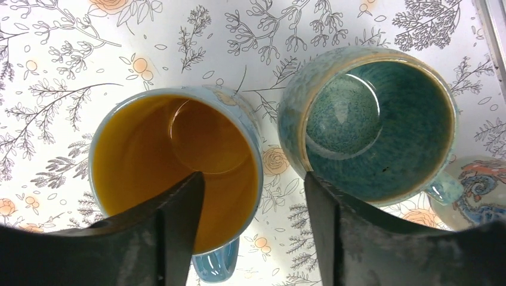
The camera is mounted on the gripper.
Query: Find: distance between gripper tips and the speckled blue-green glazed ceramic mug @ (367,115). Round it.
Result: 13 centimetres
